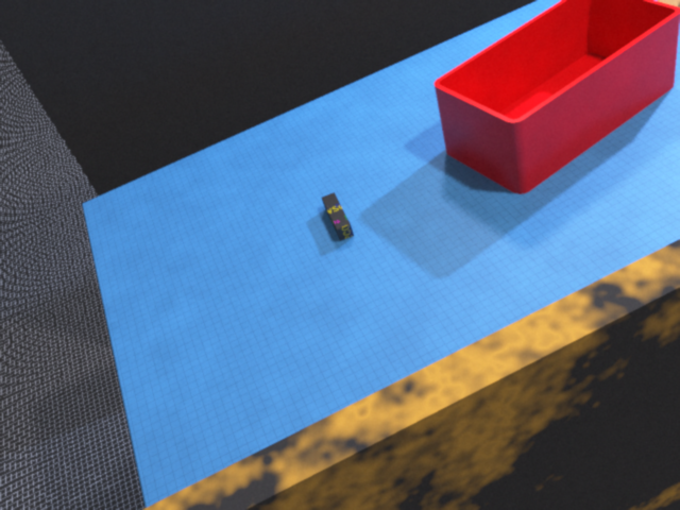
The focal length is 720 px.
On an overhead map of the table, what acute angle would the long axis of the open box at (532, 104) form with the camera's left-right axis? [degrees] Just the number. 35
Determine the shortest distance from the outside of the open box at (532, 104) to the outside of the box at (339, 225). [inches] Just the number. 6
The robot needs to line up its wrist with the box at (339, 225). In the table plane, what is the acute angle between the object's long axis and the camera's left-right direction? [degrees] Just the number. 73
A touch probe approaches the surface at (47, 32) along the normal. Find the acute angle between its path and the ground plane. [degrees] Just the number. 0
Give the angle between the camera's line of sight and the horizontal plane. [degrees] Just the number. 43
